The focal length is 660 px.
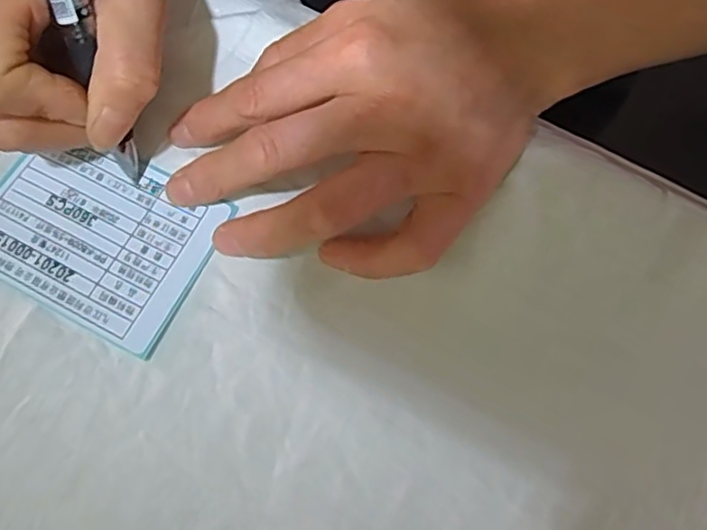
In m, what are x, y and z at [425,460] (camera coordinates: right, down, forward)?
(0.021, 0.057, 0.219)

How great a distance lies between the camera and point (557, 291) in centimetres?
23.6

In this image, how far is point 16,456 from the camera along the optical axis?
0.684ft

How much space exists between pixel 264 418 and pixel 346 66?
11.5cm

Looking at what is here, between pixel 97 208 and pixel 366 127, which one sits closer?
pixel 366 127

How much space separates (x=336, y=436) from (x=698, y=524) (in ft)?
0.353

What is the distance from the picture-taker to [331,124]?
206 mm

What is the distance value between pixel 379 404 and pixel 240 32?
0.496ft

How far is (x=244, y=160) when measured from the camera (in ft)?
0.682

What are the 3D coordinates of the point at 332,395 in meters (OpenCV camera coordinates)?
(-0.008, 0.040, 0.222)

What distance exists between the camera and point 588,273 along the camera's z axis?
0.239 metres

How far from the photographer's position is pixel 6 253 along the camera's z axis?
223mm

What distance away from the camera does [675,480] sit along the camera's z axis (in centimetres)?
22.2

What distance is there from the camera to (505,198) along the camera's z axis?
0.243 meters

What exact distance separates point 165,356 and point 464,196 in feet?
0.368

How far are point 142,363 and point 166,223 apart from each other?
49 millimetres

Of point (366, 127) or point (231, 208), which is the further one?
point (231, 208)

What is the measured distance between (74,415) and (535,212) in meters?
0.170

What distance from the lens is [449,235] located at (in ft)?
0.722

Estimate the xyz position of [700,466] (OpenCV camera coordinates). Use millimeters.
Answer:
(103, 58, 224)
